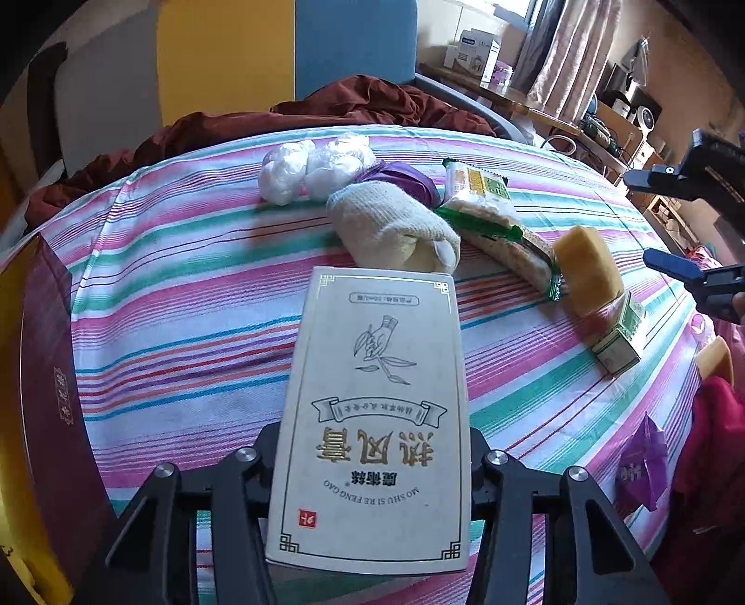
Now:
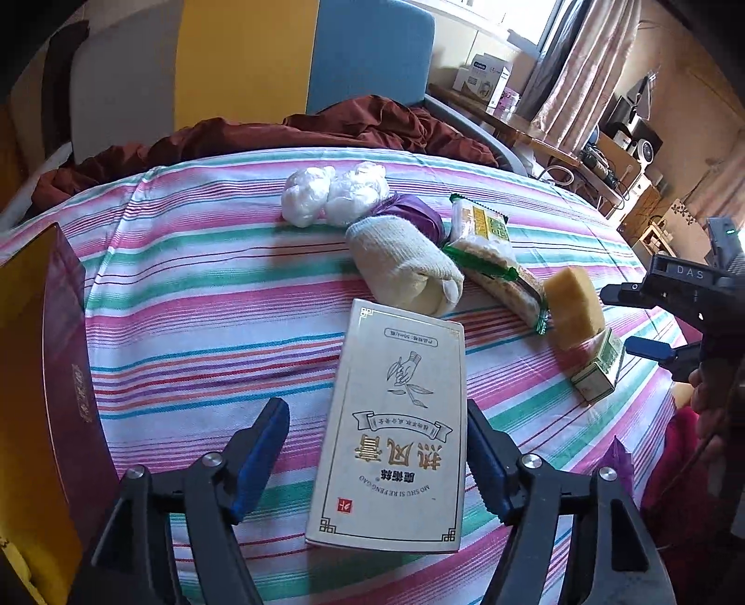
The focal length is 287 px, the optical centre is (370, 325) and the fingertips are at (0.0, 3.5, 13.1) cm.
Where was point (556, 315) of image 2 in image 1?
[570, 279]
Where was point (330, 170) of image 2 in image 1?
[308, 143]
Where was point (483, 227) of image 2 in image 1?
[479, 187]
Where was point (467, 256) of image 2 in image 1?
[462, 216]
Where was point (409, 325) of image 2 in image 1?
[381, 285]
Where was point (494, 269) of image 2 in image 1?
[495, 228]
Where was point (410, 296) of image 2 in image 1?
[398, 261]
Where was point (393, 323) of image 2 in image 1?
[360, 286]
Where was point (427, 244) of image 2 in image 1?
[414, 205]
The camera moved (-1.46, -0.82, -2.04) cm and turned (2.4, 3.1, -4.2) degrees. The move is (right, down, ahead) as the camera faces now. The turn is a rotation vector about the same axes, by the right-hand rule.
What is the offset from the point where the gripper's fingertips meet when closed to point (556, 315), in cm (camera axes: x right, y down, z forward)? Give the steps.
In image 1: (570, 279)
Lens distortion: too large to triangulate
Estimated depth: about 20.3 cm
Right of the camera: about 15.5 cm
Down from the camera: about -0.8 cm
Offset = (right, down, depth) - fingertips = (15.5, -0.8, 20.3) - (0.0, 3.5, 13.1) = (15.5, -4.3, 7.2) cm
Would the fingertips close on that exact spot? no
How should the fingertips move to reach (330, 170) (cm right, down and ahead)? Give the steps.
In image 1: (308, 143)
Lens distortion: too large to triangulate
Estimated depth: about 20.3 cm
Right of the camera: about -3.2 cm
Down from the camera: about -12.4 cm
Offset = (right, down, depth) - fingertips = (-3.2, -12.4, 20.3) - (0.0, 3.5, 13.1) = (-3.2, -15.9, 7.2) cm
Would the fingertips close on that exact spot? no
